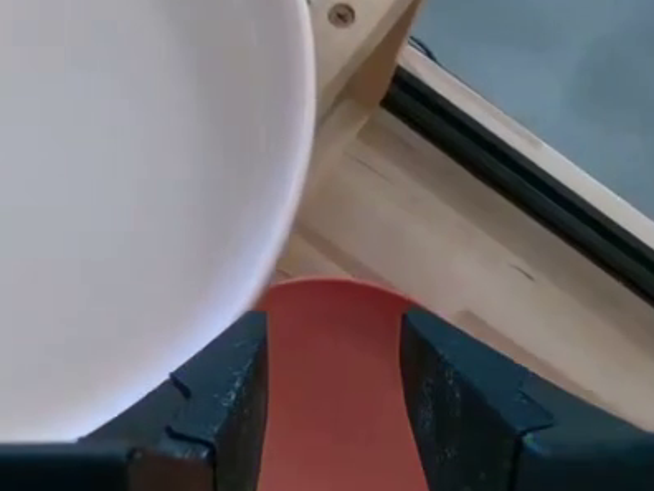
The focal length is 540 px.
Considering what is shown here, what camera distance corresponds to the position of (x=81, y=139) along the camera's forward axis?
0.449ft

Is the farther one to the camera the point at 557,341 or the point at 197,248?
the point at 557,341

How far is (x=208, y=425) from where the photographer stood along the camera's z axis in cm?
6.0

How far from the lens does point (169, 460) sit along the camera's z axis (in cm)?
4.0

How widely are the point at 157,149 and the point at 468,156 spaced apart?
0.759ft

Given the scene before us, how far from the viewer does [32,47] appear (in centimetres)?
13.8

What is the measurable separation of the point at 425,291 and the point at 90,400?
0.767 ft

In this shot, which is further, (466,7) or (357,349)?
(466,7)

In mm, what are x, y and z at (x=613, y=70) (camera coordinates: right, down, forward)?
(664, -408, 1288)

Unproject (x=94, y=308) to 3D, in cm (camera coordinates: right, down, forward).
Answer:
(-5.8, 1.6, 12.9)

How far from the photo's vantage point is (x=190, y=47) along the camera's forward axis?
13.7 cm

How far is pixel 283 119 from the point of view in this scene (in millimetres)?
125

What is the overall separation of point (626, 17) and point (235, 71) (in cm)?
147.1

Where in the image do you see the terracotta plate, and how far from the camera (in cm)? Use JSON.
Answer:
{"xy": [329, 374], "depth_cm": 30.4}

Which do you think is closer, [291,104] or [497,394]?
[497,394]

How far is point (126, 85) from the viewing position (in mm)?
138

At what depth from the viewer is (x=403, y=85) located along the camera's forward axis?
0.32m

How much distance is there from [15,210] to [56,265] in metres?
0.02
